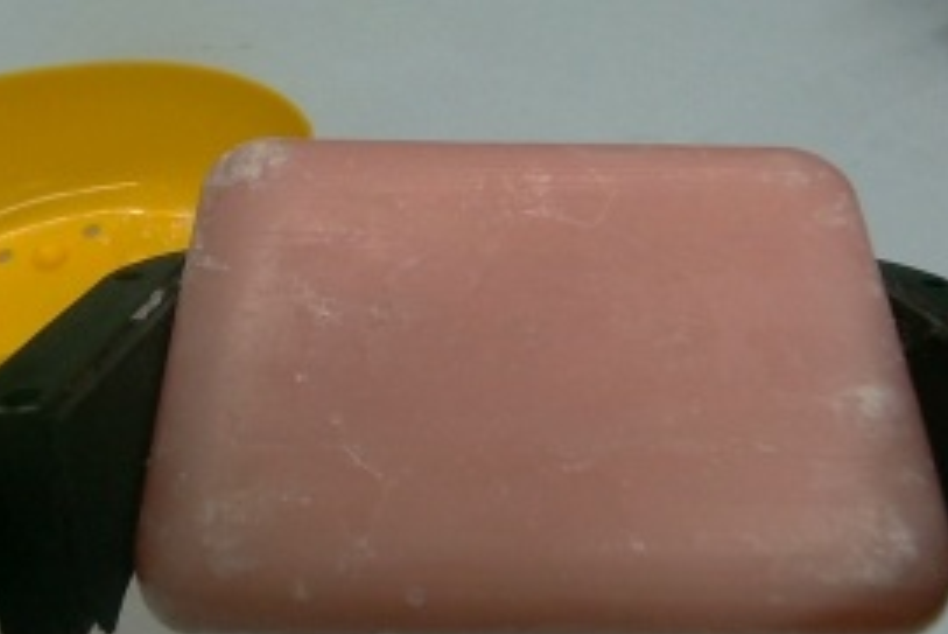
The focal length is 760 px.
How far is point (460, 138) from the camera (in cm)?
24.9
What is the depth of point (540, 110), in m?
0.261
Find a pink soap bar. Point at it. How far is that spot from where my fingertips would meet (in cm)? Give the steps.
Where the fingertips would meet: at (505, 299), depth ≈ 11.4 cm
Pink soap bar: at (540, 415), depth ≈ 7.1 cm
Forward = object depth - fingertip depth = 7.1 - 11.4 = -4.3 cm
Right of the fingertips ≈ 0.0 cm
Down from the fingertips ≈ 0.8 cm
Straight-line distance = √(forward² + right² + down²) = √((-4.3)² + 0.0² + 0.8²) = 4.4 cm
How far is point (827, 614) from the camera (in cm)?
6.5
